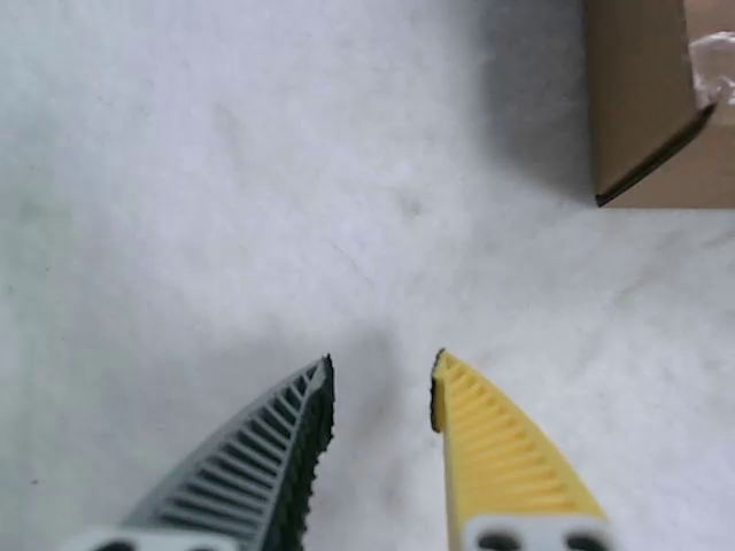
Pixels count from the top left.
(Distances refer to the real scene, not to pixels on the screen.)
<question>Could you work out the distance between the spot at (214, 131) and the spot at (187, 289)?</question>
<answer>1.9 in</answer>
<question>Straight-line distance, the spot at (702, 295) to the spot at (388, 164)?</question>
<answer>3.9 in</answer>
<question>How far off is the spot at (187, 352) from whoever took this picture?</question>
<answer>6.1 in</answer>
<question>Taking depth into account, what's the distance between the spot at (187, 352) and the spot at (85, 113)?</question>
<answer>3.2 in</answer>
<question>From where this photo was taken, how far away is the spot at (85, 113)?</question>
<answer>6.4 in</answer>
